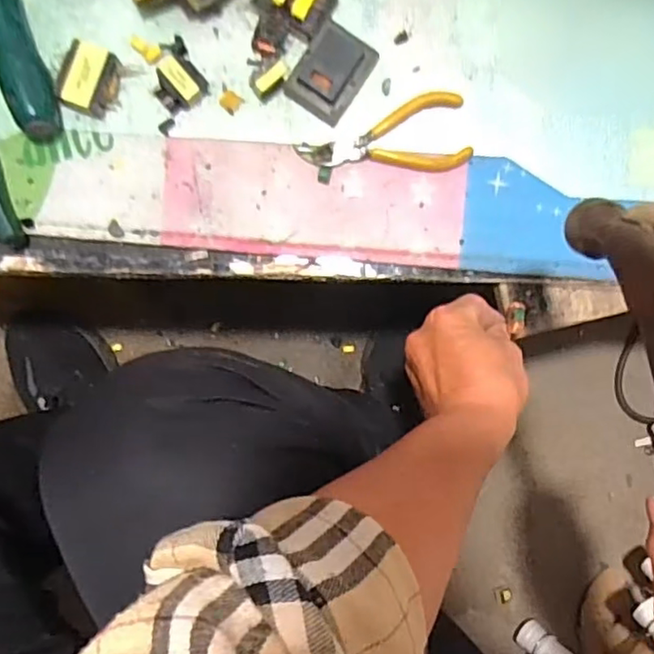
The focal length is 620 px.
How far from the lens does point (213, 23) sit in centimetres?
43.4

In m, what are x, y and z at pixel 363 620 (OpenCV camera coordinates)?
(0.012, 0.099, 0.202)

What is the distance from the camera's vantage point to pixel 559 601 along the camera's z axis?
70.6 centimetres

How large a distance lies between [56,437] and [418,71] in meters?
0.324

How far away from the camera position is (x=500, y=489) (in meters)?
0.714

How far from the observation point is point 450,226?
42.8 cm

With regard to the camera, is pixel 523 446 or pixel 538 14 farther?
pixel 523 446

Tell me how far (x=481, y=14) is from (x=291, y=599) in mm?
405

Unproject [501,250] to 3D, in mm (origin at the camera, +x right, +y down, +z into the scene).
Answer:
(123, -53, 428)

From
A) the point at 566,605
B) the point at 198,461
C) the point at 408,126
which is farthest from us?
the point at 566,605

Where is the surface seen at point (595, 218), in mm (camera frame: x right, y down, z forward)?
(125, -50, 281)

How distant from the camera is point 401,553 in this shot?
0.767 ft

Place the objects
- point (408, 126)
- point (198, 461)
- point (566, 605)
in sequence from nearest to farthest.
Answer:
point (198, 461) < point (408, 126) < point (566, 605)

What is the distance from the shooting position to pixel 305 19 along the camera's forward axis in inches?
16.64

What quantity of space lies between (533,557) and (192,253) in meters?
0.547

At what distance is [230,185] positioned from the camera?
43.3 centimetres

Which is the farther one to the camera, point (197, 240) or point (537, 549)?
point (537, 549)

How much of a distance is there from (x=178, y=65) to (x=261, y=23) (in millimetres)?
61

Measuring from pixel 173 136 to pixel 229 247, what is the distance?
8.2 centimetres

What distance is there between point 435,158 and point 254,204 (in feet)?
0.419

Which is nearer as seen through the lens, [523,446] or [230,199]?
[230,199]

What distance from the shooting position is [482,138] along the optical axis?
0.431 meters

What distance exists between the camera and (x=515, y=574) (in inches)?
27.90
